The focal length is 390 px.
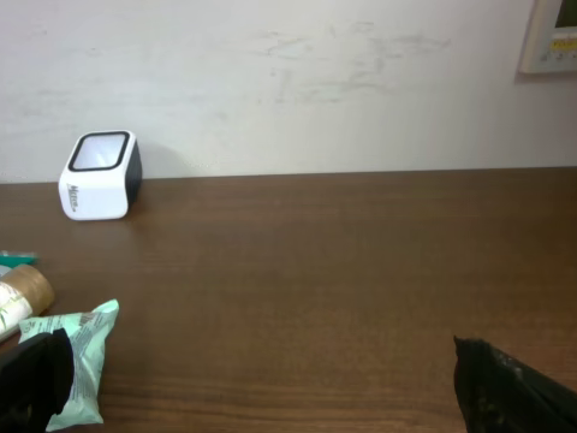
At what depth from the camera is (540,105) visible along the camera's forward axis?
0.607 meters

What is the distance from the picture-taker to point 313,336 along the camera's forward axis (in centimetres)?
33.4

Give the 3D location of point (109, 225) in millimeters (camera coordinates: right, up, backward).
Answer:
(-239, -12, -503)

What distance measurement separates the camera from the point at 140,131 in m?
0.604

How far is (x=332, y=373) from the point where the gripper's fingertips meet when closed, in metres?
0.228

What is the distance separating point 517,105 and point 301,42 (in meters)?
0.336

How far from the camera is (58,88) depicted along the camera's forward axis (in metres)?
0.567

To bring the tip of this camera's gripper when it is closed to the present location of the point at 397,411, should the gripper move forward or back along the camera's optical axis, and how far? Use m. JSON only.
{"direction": "forward", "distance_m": 0.180}

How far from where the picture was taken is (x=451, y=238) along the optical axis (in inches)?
18.36

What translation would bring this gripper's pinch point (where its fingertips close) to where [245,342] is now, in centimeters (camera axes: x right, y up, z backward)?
(-2.8, -7.2, -23.4)

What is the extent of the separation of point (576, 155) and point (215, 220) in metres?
0.571

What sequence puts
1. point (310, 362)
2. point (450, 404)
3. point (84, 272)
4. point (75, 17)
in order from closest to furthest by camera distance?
point (450, 404) < point (310, 362) < point (84, 272) < point (75, 17)

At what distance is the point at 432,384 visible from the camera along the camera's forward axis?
0.965 feet

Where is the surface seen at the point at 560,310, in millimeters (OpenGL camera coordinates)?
(237, -83, -360)

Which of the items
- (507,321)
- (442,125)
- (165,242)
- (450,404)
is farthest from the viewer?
(442,125)

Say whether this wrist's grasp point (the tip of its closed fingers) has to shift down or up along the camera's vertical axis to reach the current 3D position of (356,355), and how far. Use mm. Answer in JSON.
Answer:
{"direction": "down", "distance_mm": 76}

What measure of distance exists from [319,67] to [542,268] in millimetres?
375

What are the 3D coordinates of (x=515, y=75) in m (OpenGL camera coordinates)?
(0.324, 0.203, -0.585)

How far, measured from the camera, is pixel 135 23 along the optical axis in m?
0.530

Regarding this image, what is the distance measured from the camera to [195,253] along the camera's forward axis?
1.456 feet

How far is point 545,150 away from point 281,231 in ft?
1.487

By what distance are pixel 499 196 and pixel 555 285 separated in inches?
7.60

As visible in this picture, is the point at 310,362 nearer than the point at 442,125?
Yes

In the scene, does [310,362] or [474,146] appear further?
[474,146]

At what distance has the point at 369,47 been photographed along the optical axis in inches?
21.98

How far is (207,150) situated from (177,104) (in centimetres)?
8.6

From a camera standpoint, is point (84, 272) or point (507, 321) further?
point (84, 272)
